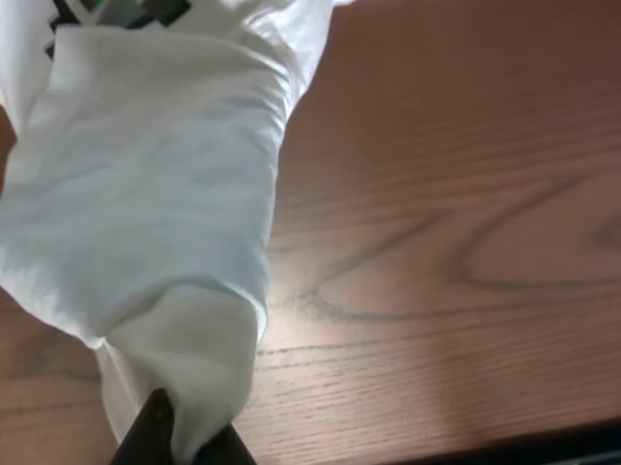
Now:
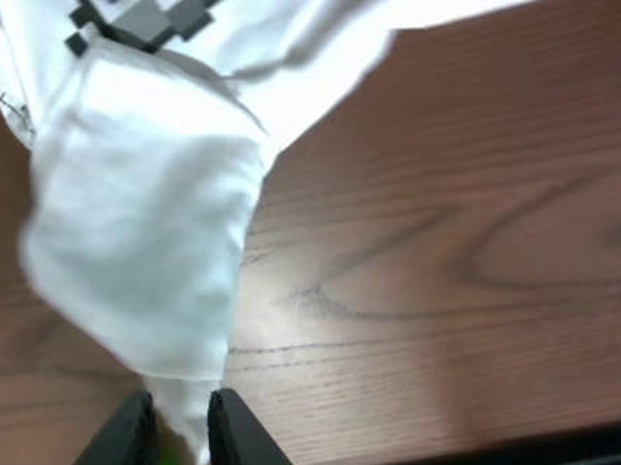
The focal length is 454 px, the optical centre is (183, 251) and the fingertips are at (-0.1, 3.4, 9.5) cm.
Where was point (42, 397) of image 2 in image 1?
[50, 400]
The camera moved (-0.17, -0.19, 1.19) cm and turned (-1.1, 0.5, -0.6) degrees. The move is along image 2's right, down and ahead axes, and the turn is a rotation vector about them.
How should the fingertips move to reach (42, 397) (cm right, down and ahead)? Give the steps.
In image 1: (50, 400)
Lens distortion: small
Corrected for the turn = (50, 400) rotated by (1.1, -0.5, 0.6) degrees = (45, 389)
Disparity in y = 389 - 397 = -8 px, too small to triangulate
Depth ~ 32.2 cm
Right of the camera = (x - centre x) * depth / focal length = (42 - 183) * 32.2 / 454 = -10.0 cm
Down from the camera = (y - centre y) * depth / focal length = (397 - 251) * 32.2 / 454 = 10.4 cm
From the fingertips = (right, down, depth) - fingertips = (-10.0, 10.4, 32.2) - (-0.1, 3.4, 9.5) = (-9.9, 7.0, 22.7) cm
Between the fingers? no
